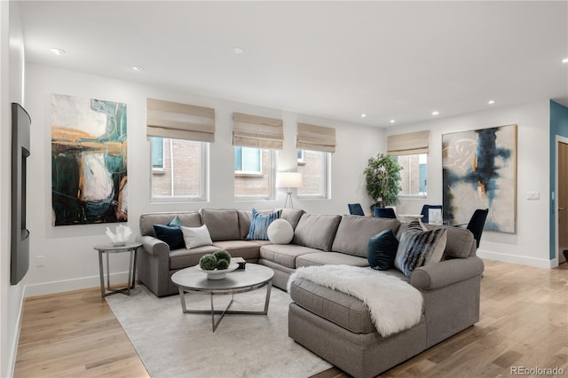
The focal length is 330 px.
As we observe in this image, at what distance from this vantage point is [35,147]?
3.77 metres

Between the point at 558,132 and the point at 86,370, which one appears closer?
the point at 86,370

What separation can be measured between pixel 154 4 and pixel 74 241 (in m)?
2.98

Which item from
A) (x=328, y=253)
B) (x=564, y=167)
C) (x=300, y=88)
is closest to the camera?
(x=328, y=253)

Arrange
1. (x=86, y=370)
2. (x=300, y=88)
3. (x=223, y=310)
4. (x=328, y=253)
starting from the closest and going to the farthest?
1. (x=86, y=370)
2. (x=223, y=310)
3. (x=328, y=253)
4. (x=300, y=88)

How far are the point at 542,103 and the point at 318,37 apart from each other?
4359 millimetres

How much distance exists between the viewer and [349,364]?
6.74ft

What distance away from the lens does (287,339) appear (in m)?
2.62

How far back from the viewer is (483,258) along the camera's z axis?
5891 mm

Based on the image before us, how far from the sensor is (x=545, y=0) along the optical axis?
250 cm

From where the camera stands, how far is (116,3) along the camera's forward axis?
259 cm

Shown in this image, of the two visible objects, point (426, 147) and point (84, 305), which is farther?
point (426, 147)

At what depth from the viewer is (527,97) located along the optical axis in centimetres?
511

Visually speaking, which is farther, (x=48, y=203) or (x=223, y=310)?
(x=48, y=203)

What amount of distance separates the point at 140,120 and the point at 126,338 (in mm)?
2937

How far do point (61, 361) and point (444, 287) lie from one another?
2.84 m

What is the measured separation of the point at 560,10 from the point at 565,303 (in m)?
2.96

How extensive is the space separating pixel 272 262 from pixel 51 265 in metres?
2.62

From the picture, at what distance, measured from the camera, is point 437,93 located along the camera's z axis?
4.94 m

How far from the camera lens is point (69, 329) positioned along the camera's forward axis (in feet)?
9.36

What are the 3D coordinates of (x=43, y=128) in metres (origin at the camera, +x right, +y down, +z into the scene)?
(-2.83, -0.71, 3.83)

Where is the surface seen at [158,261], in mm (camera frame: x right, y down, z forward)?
(-1388, 799, 3605)

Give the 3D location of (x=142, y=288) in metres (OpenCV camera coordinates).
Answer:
(-1.73, 1.22, 3.99)
